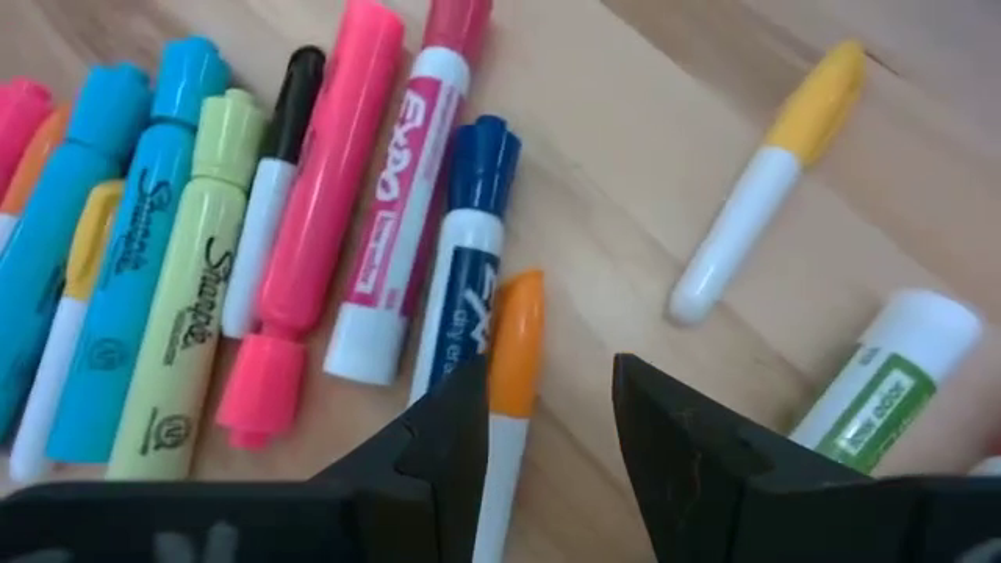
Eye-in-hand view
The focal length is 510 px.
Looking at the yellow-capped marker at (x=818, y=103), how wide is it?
0.5 inches.
